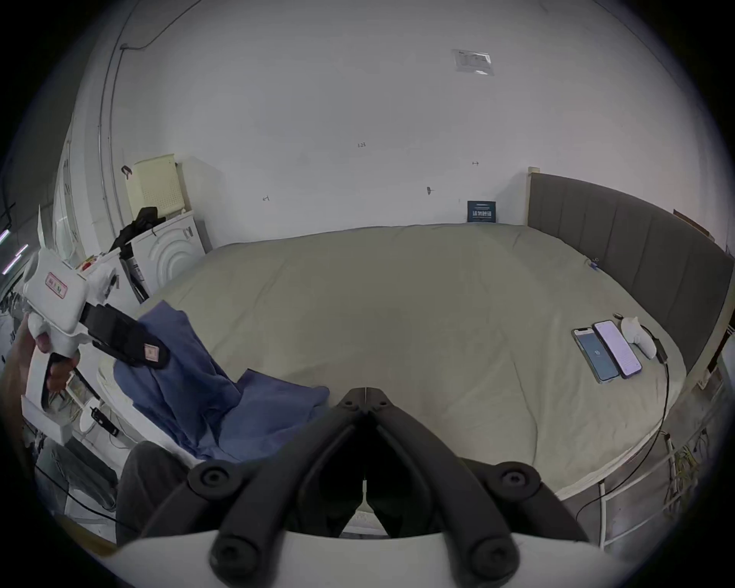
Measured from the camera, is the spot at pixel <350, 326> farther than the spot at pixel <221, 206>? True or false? false
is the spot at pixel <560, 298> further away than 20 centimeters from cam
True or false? true
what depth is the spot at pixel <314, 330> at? 44.8 centimeters
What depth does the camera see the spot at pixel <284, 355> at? 39.0 centimeters
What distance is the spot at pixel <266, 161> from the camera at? 106.1 centimeters
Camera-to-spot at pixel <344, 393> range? 31.2 centimeters
